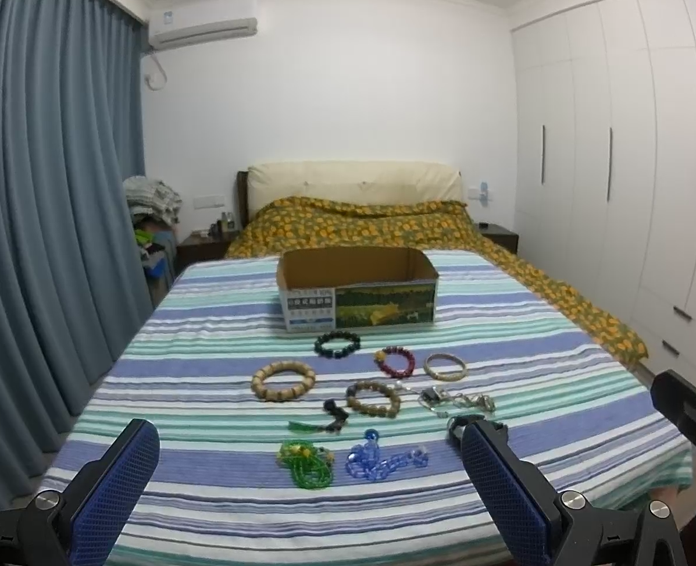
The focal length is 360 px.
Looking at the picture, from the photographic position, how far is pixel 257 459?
344mm

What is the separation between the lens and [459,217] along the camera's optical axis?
2.589 metres

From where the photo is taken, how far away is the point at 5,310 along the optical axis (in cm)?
90.8

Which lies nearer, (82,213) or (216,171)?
(82,213)

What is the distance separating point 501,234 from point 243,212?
81.61 inches

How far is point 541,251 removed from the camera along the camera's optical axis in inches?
105.67

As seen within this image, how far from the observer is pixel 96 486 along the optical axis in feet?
0.199

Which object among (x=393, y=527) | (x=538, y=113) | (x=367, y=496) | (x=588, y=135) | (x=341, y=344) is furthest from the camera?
(x=538, y=113)

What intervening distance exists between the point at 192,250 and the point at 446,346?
7.702 ft

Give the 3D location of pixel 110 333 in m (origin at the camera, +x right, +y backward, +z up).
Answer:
(-1.352, -1.710, -0.263)

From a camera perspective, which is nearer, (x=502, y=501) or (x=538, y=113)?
(x=502, y=501)

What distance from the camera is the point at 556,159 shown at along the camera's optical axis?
234.3 centimetres

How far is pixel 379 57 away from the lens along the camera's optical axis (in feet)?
8.028

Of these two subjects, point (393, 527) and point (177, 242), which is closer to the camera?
point (393, 527)

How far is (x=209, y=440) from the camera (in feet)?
1.198

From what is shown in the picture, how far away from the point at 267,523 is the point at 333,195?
2.476 metres

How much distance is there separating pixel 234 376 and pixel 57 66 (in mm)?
1871

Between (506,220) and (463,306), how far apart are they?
2733 mm

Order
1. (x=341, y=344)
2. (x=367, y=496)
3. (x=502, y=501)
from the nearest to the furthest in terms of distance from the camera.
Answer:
(x=502, y=501) → (x=367, y=496) → (x=341, y=344)

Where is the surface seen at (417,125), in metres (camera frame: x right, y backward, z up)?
(0.582, -2.670, 1.269)

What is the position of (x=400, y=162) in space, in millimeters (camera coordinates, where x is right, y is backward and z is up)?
(415, -2653, 931)

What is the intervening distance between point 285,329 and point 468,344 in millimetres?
321

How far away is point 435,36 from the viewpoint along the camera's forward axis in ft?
7.979
